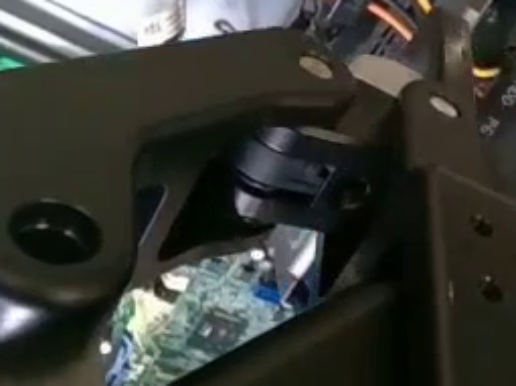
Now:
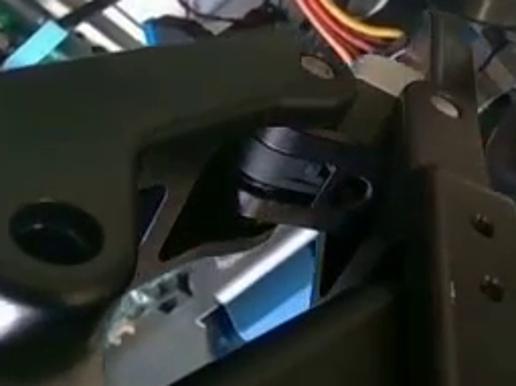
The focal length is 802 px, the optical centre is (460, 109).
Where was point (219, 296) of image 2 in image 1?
[292, 270]
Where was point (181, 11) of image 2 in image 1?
hidden
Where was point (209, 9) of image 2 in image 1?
hidden
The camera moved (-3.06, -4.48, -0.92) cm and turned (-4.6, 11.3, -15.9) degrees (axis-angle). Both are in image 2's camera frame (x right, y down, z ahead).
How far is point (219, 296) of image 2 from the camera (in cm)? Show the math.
In image 1: (292, 270)
Lens distortion: small
With the camera's turn undone = (292, 270) rotated by (4.6, -11.3, 15.9) degrees = (90, 136)
Parallax in y = 136 - 296 = -160 px
Pixels from centre = 136 - 109 = 27 px
Depth = (focal length * move down - pixels from centre * move ahead) / parallax = (802 * (-4.48) - 27 * (-0.92)) / (-160) = (-3592.96 - (-24.84)) / (-160) = -3568.12 / (-160) = 22.3 cm
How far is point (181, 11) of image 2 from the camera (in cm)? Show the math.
In image 1: hidden, so can't triangulate
Depth by eye ≈ 32.5 cm
